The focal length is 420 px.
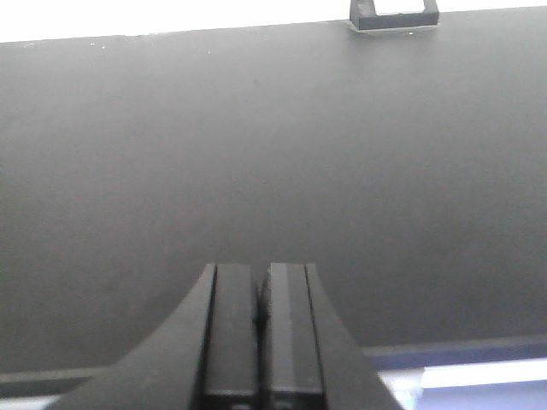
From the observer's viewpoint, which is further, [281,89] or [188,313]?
[281,89]

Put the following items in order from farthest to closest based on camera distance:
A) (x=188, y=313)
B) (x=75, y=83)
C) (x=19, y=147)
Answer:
1. (x=75, y=83)
2. (x=19, y=147)
3. (x=188, y=313)

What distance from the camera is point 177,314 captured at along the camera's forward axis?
0.093 metres

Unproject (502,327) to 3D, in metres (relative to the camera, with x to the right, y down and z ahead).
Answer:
(0.151, 0.089, 0.269)

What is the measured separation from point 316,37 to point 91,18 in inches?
17.40

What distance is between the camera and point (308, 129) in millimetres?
497

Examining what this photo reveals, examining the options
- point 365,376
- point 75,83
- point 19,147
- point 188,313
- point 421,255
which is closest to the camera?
point 365,376

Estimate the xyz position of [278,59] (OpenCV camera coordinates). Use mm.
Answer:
(24, -212, 705)

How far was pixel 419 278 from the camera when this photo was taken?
0.995 feet

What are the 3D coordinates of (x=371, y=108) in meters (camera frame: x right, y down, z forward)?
(0.136, -0.099, 0.532)

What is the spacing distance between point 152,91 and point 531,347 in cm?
54.6

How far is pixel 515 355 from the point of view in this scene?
262 mm

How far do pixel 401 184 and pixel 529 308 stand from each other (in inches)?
5.97

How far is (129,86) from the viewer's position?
646mm

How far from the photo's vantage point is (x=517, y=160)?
0.426 metres

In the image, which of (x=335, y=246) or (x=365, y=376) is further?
(x=335, y=246)

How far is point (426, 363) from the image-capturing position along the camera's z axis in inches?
10.38

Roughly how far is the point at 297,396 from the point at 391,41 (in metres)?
0.773

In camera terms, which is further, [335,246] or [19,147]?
[19,147]

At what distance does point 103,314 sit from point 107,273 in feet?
0.129

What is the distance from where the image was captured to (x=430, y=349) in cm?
26.0

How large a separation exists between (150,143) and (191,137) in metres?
0.048

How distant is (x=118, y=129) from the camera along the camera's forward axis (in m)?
0.528
